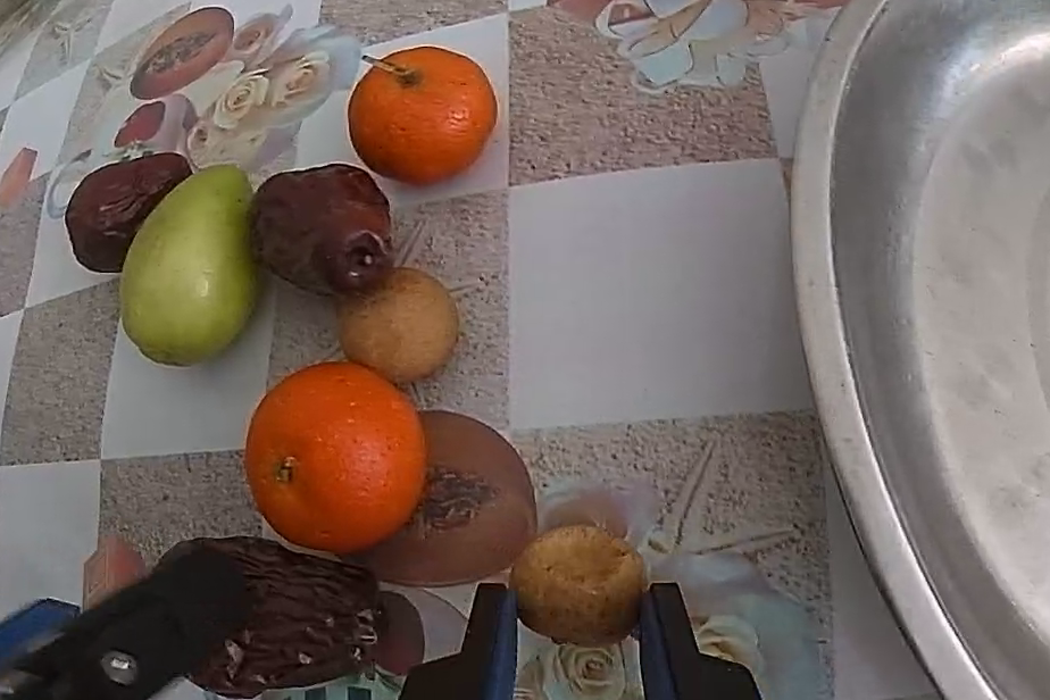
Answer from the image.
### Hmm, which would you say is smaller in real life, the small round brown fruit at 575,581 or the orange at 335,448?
the small round brown fruit

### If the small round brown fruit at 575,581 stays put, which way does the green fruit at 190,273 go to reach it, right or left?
right

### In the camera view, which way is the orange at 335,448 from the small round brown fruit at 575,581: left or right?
left

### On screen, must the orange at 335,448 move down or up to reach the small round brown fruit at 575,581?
down

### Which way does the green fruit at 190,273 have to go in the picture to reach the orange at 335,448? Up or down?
down

